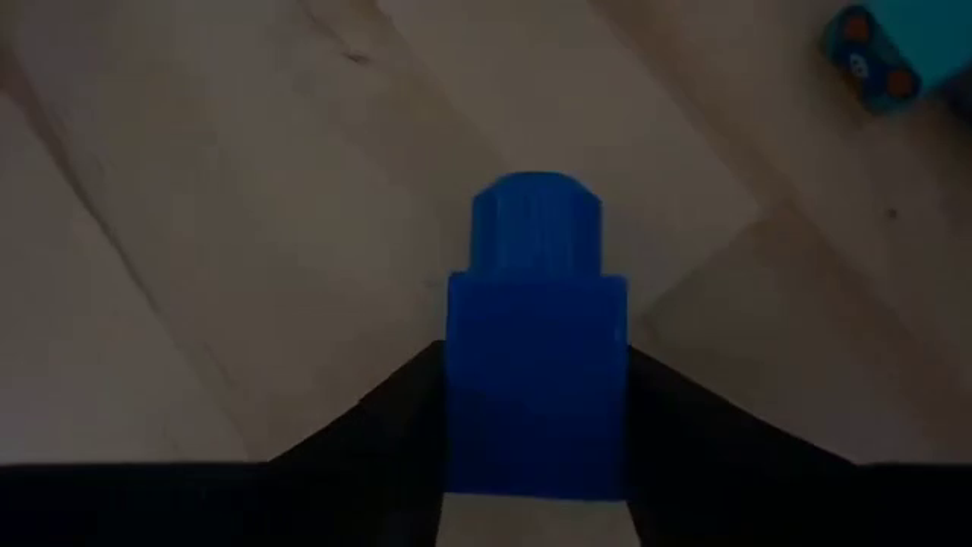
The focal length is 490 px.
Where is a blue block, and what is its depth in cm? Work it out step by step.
Pixel: (538, 310)
Opposite edges: (536, 173), (536, 496)
Size in pixels = 496 − 173 = 323 px
Real size ≈ 5.9 cm
Depth = focal length × real size / size in pixels = 490 × 5.9 / 323 = 9.0 cm
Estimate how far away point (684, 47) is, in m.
0.117
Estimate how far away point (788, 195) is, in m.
0.112
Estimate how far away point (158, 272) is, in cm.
12.4
